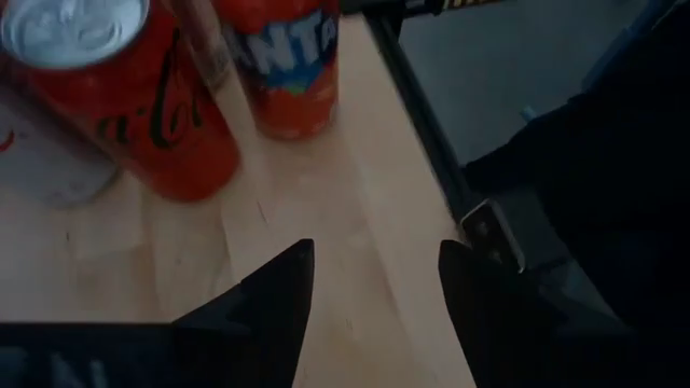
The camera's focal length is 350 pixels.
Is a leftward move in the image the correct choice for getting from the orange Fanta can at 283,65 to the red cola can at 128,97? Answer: Yes
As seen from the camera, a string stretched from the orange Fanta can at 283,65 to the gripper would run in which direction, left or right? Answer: Right
